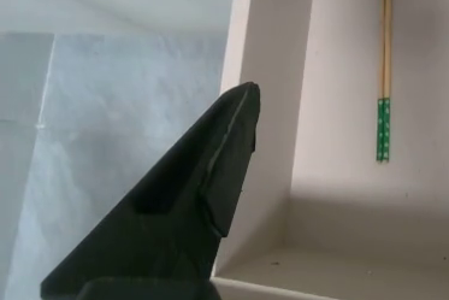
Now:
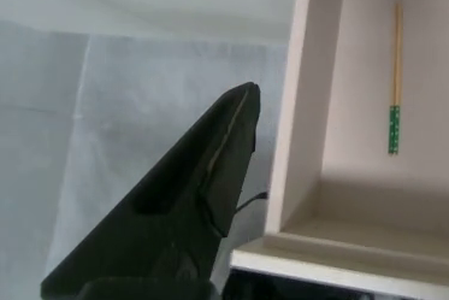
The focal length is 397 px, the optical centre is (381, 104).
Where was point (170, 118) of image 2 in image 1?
[141, 126]
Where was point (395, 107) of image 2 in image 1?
[384, 100]
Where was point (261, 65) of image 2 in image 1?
hidden
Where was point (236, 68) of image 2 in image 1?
[215, 66]
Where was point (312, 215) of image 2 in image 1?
[276, 244]
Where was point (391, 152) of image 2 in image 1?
[381, 159]
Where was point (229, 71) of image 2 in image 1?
[205, 71]
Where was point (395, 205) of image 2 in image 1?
[387, 229]
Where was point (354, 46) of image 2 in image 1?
[331, 23]
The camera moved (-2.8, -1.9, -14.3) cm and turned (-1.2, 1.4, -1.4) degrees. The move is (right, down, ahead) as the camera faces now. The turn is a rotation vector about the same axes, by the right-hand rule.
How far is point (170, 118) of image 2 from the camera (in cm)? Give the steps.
Same point in image 1: (141, 126)
Lens distortion: small
Without the rotation = (141, 126) rotated by (1.2, -1.4, 1.4) degrees = (127, 112)
Disparity in x = 127 - 170 = -43 px
Pixels from centre = 127 - 381 = -254 px
Depth = (focal length * move right - pixels from centre * move ahead) / disparity = (397 * (-2.8) - (-254) * (-14.3)) / (-43) = (-1111.6 - 3632.2) / (-43) = -4743.8 / (-43) = 110.3 cm
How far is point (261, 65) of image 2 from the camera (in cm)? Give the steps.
Same point in image 1: hidden, so can't triangulate
Estimated depth: about 106.4 cm
